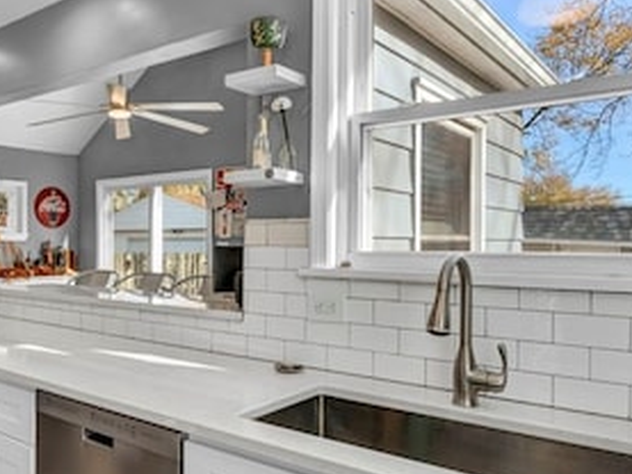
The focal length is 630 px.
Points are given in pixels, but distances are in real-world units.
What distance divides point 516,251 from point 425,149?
1.40 ft

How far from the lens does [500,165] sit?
6.15ft

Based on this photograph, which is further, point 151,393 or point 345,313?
point 345,313

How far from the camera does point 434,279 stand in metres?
1.76

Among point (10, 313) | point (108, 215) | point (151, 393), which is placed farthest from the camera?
point (108, 215)

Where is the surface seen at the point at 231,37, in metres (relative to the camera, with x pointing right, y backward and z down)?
(-0.33, -2.32, -0.73)

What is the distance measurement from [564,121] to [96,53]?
6.05 feet

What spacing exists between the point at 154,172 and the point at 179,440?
2.25 metres

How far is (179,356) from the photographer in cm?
218

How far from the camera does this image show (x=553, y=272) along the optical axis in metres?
1.71

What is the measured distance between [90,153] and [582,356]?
347 centimetres

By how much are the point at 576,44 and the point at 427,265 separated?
2.22ft

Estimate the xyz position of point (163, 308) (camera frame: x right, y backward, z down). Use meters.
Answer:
(-0.60, -2.37, 0.28)

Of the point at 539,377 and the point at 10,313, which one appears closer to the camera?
the point at 539,377

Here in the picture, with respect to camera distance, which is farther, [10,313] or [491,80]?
[10,313]

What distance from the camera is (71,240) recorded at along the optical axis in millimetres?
4362

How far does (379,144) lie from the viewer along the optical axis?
205cm

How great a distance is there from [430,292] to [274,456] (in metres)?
0.73

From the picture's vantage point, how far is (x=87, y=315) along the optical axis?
2.62 m

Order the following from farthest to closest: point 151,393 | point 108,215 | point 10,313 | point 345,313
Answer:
point 108,215, point 10,313, point 345,313, point 151,393

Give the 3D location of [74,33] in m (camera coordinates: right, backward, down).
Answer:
(-1.09, -2.71, -0.92)

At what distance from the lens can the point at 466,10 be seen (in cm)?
195

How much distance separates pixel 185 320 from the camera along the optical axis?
231cm
